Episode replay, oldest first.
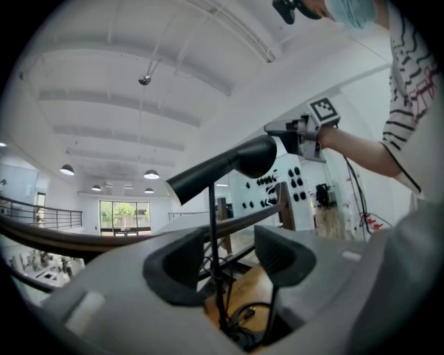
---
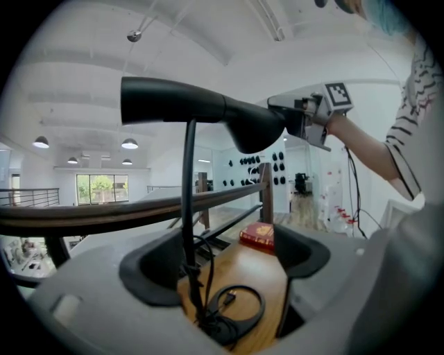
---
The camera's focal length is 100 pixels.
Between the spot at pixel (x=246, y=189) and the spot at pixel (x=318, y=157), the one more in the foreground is the spot at pixel (x=246, y=189).
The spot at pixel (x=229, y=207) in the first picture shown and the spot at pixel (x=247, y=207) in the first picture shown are 1.34 m apart.
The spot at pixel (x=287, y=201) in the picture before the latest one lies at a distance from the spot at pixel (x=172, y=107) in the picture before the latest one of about 3.64 m.
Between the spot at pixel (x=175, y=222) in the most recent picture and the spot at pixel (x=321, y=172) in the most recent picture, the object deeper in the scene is the spot at pixel (x=321, y=172) in the most recent picture.
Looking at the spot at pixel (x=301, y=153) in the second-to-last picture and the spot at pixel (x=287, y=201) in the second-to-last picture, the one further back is the spot at pixel (x=287, y=201) in the second-to-last picture.
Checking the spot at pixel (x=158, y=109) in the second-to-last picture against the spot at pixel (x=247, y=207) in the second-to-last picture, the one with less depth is the spot at pixel (x=158, y=109) in the second-to-last picture.
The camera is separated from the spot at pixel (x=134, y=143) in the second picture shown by 2.65 m.
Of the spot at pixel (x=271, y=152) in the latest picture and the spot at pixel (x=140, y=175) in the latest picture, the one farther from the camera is the spot at pixel (x=140, y=175) in the latest picture.
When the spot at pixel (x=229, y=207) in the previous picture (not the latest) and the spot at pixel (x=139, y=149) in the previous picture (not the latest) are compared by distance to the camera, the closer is the spot at pixel (x=139, y=149) in the previous picture (not the latest).
